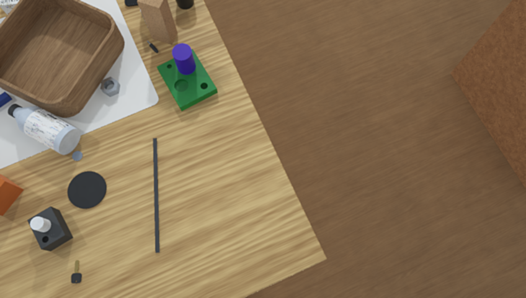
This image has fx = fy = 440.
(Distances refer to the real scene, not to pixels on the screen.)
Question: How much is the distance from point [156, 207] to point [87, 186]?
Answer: 16.5 cm.

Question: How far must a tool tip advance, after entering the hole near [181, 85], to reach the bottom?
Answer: 0.8 cm.

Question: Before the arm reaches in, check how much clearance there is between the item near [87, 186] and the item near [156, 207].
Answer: 10.6 cm.

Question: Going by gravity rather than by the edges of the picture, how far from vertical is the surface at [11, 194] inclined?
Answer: 0 degrees.

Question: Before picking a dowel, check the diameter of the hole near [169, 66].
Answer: 1.2 cm.

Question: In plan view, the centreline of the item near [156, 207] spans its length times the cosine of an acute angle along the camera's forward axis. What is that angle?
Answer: 6 degrees.

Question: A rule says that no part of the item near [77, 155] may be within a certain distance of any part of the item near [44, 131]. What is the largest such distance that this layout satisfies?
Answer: 0.6 cm.

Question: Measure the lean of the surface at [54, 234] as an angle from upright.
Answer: 90 degrees.

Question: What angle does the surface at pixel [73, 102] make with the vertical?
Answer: 0 degrees.

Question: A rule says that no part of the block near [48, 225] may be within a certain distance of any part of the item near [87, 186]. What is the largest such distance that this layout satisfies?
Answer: 2.9 cm.

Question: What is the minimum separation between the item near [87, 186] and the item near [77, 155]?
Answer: 3.1 cm.

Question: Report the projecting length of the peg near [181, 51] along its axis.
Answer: 6.8 cm.

